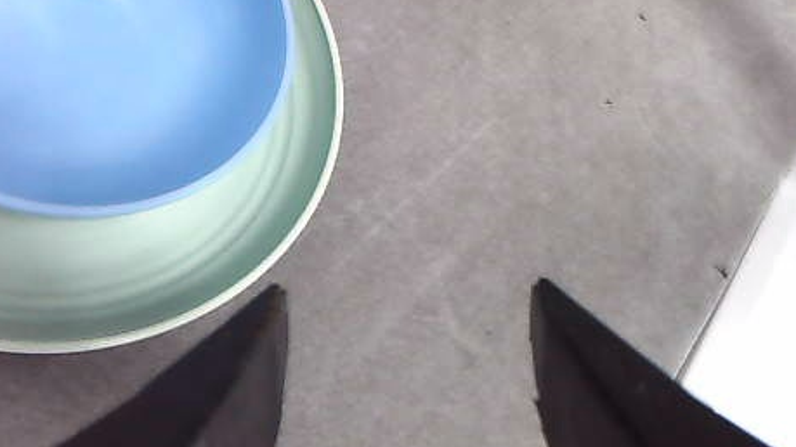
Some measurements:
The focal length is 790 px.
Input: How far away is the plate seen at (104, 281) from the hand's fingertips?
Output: 16.3 cm.
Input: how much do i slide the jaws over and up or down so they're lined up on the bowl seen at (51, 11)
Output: Left by 13.2 cm, up by 0.7 cm.
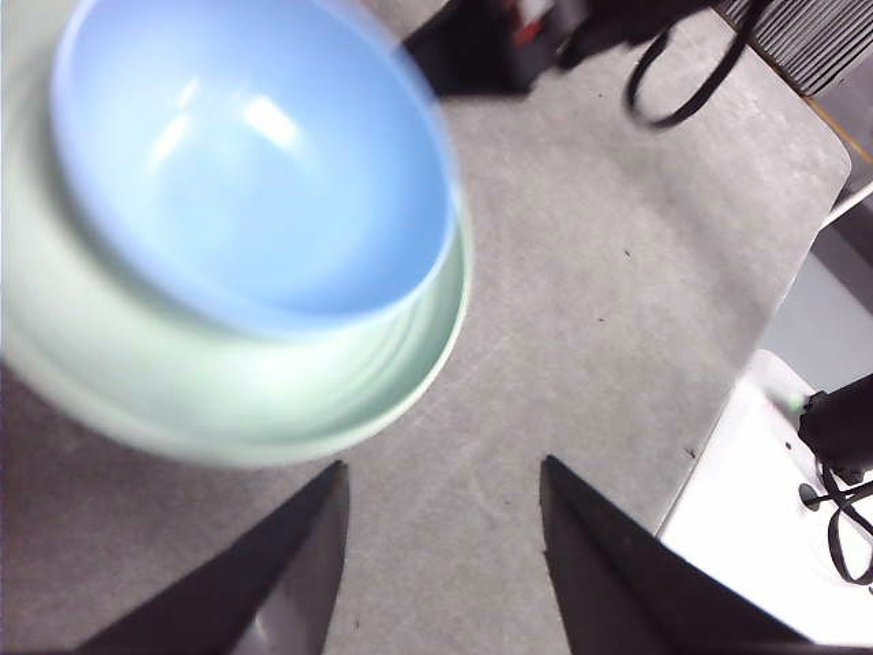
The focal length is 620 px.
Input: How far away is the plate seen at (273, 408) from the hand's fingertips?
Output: 12.4 cm.
